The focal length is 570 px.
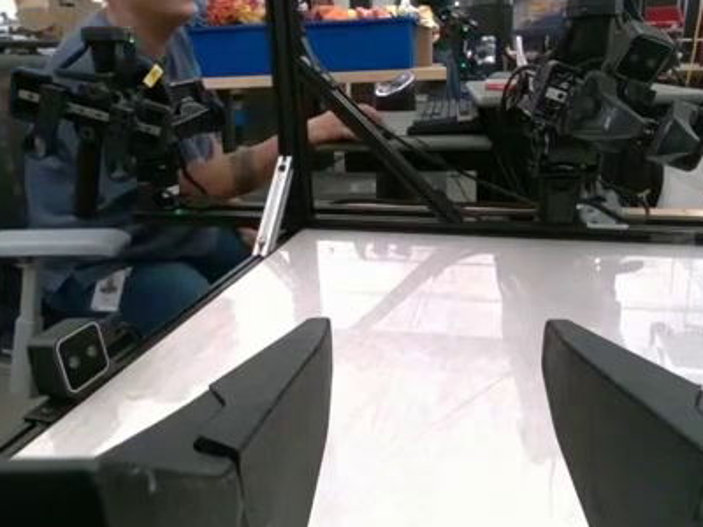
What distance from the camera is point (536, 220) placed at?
772 mm

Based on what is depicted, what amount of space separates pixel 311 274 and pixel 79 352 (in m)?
0.260

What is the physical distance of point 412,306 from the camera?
575 millimetres

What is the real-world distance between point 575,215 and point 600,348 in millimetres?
719

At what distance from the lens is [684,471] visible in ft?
0.198

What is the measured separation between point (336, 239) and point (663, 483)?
0.724 m

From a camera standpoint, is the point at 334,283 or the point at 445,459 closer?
the point at 445,459

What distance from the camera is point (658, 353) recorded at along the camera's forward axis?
0.456 meters

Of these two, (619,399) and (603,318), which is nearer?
(619,399)

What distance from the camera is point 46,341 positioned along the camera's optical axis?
1.597ft

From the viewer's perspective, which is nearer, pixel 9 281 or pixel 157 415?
pixel 157 415

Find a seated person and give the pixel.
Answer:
[187,64]

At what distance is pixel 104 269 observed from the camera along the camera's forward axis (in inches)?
36.42

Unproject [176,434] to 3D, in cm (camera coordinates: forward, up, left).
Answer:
(6.5, -1.9, 1.9)

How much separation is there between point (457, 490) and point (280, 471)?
29.3cm

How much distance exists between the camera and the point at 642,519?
2.73 inches

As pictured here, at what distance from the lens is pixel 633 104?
0.546 metres

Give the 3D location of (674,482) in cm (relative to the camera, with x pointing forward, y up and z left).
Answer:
(6.2, -2.5, -3.7)
